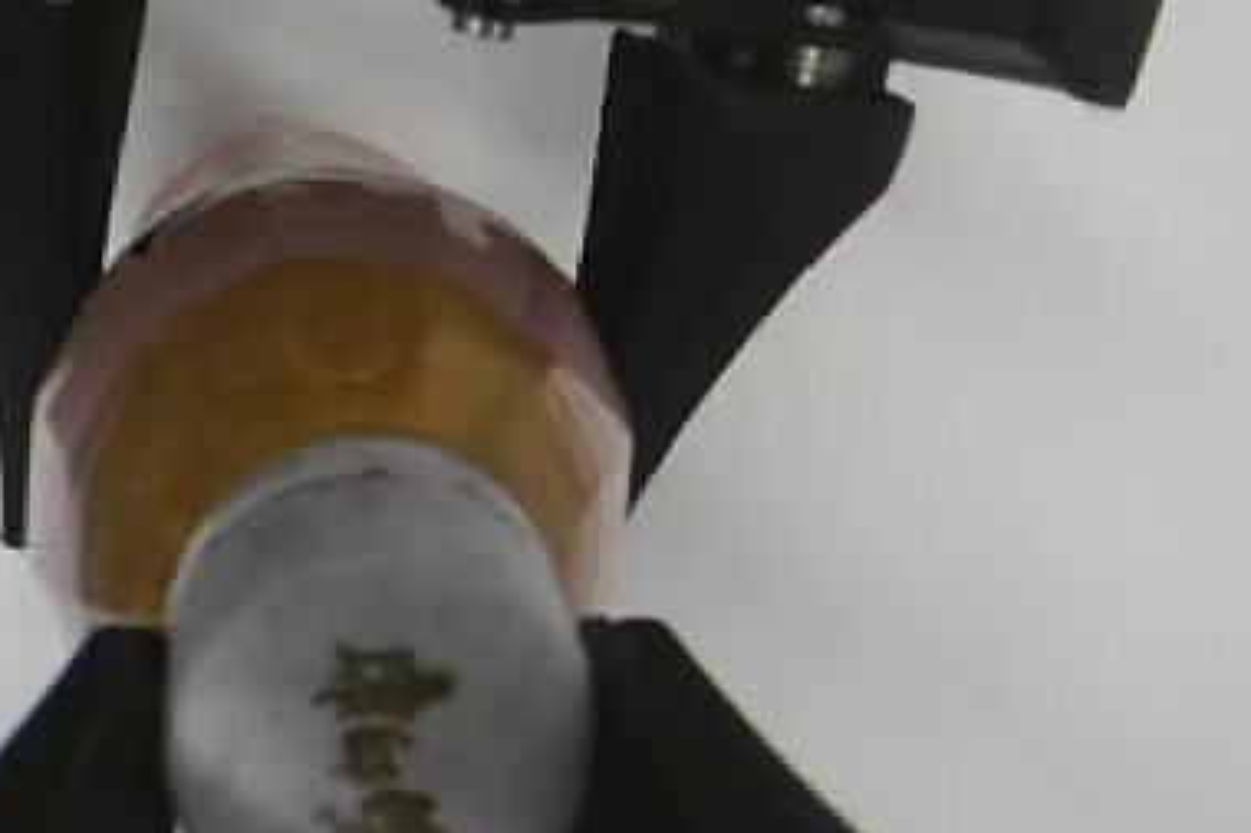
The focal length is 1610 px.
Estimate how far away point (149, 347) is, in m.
0.138
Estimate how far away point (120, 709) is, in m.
0.103
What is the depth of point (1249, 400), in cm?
35.5
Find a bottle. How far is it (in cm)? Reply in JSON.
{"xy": [334, 449], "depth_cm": 11.1}
